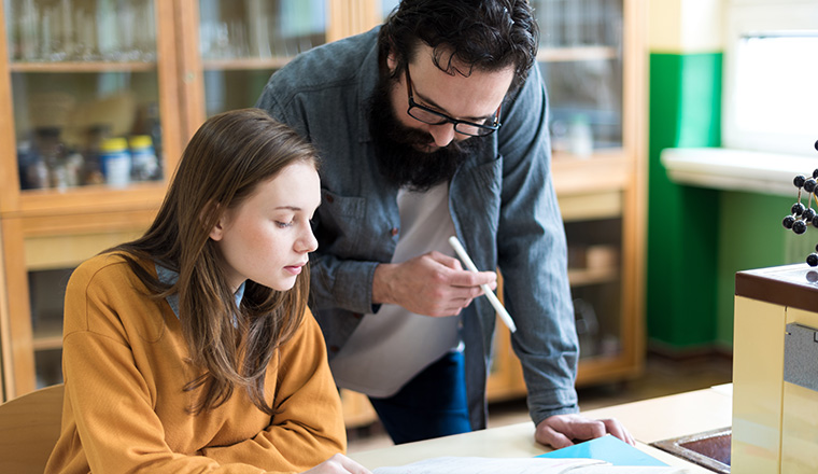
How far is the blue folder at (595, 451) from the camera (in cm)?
119.2
